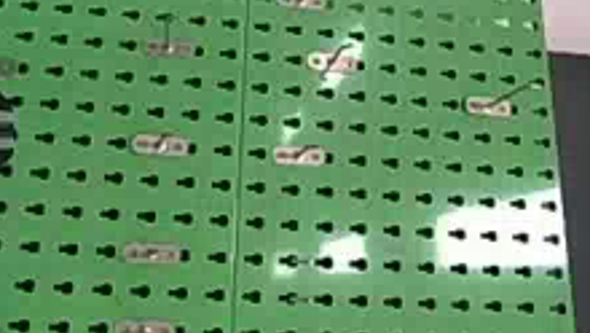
measured depth of point column 256, row 127: 33 inches
point column 567, row 312 camera depth: 35 inches
point column 143, row 208 to point column 457, row 275 dist: 18 inches
point column 143, row 208 distance from viewpoint: 31 inches
depth of point column 457, row 275: 34 inches
